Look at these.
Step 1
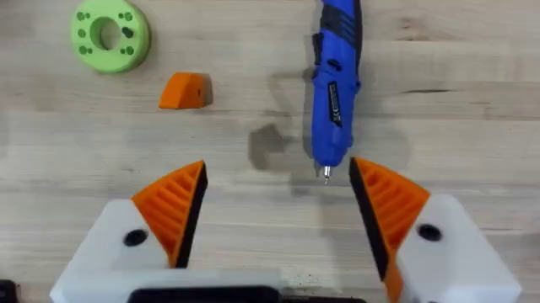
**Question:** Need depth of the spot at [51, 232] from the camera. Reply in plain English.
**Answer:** Along the camera's viewing axis, the spot at [51, 232] is 0.429 m out.

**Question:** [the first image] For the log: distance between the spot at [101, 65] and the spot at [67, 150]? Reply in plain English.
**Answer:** Between the spot at [101, 65] and the spot at [67, 150], the distance is 0.131 m.

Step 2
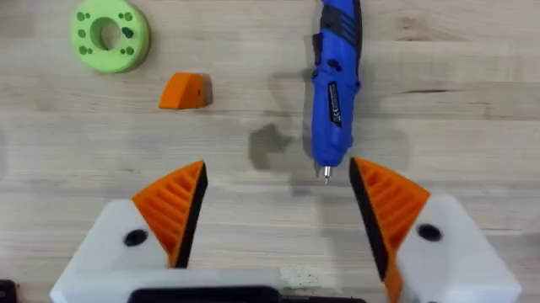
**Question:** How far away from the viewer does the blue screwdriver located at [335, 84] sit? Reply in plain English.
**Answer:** The blue screwdriver located at [335, 84] is at a depth of 0.333 m.

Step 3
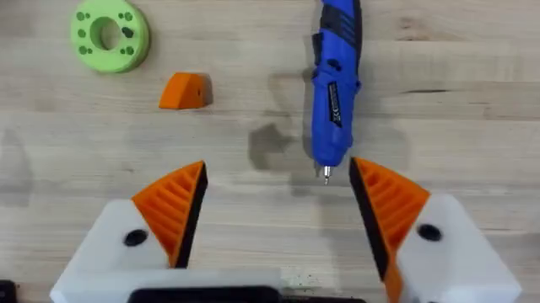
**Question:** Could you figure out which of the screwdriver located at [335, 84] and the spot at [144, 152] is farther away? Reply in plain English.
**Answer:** Of the screwdriver located at [335, 84] and the spot at [144, 152], the more remote from the camera is the spot at [144, 152].

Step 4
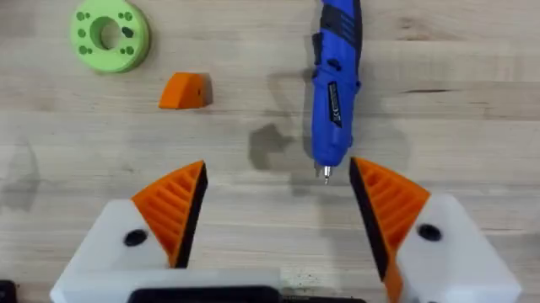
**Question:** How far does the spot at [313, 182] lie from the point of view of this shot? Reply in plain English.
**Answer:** The distance between the lens and the spot at [313, 182] is 0.396 m.

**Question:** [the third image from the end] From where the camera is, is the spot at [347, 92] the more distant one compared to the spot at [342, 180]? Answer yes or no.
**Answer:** No.

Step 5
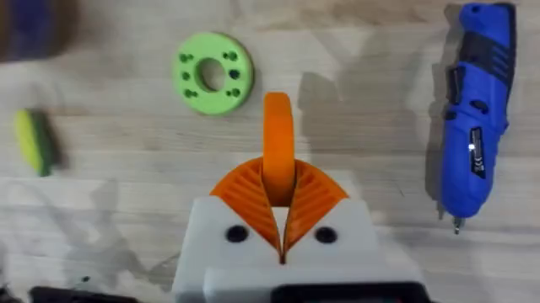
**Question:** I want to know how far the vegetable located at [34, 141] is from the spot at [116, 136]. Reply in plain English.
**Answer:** Measured point to point, the vegetable located at [34, 141] and the spot at [116, 136] are 0.103 m apart.

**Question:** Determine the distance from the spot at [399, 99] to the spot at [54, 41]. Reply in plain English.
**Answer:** The spot at [399, 99] and the spot at [54, 41] are 0.406 m apart.

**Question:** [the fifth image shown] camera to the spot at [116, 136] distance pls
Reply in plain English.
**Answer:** The range from the camera to the spot at [116, 136] is 0.411 m.

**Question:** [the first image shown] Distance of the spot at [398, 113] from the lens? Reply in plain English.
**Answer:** The camera sees the spot at [398, 113] at a depth of 0.376 m.

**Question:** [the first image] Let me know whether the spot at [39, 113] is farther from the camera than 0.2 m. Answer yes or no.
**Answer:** Yes.

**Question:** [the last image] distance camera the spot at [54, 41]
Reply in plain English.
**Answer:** The range from the camera to the spot at [54, 41] is 0.369 m.

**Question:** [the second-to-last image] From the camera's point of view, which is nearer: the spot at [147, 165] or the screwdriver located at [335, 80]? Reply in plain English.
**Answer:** Depth-wise, of the spot at [147, 165] and the screwdriver located at [335, 80], the nearer is the screwdriver located at [335, 80].

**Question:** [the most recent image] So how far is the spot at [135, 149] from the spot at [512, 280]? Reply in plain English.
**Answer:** Straight-line distance, the spot at [135, 149] to the spot at [512, 280]: 0.488 m.

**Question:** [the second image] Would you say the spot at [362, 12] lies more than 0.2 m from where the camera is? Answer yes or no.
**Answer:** Yes.

